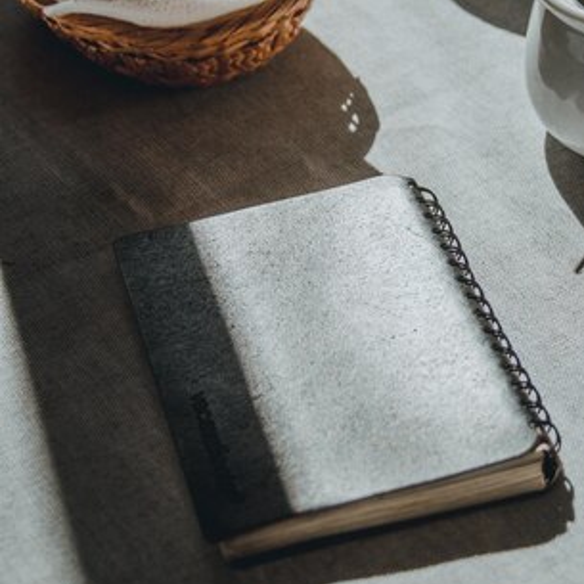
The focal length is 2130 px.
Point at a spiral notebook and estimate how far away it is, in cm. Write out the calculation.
Pixel: (334, 368)
Edges: (119, 261), (556, 471)
Apparent span = √((556 - 119)² + (471 - 261)²) = 485 px
Real span ≈ 15.9 cm
Distance from the camera = focal length × real span / apparent span = 2130 × 15.9 / 485 = 69.8 cm
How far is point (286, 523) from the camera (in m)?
0.658
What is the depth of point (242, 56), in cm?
81.5
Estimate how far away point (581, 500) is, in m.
0.678
